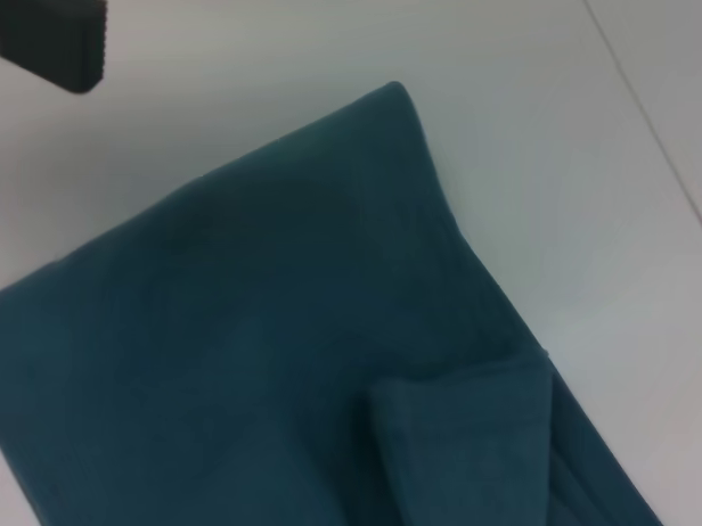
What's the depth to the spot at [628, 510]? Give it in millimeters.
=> 302 mm.
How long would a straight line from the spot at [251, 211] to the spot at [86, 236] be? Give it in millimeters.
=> 70 mm.
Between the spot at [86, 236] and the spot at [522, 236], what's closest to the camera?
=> The spot at [86, 236].
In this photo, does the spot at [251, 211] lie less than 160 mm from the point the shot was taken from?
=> Nope.
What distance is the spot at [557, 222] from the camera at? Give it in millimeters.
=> 353 mm.
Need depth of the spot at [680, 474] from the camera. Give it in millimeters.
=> 314 mm.
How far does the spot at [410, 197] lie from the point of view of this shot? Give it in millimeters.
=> 337 mm.
